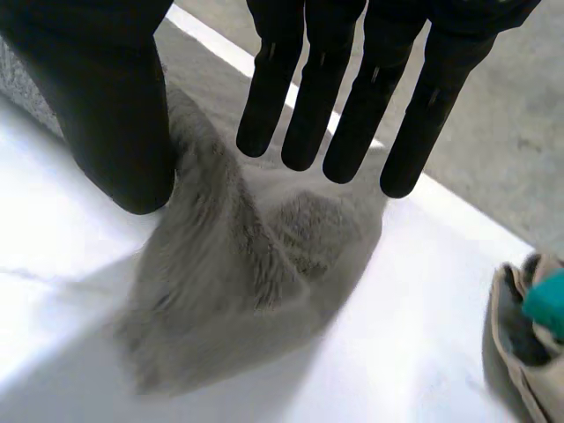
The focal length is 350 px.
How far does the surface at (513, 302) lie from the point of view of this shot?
0.262 m
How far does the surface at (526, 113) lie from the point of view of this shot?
0.448 m
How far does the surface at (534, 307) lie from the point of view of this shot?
0.201 m
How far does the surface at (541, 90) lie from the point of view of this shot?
0.434 m
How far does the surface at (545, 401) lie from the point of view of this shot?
0.161 m
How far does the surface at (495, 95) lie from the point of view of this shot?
0.458 m
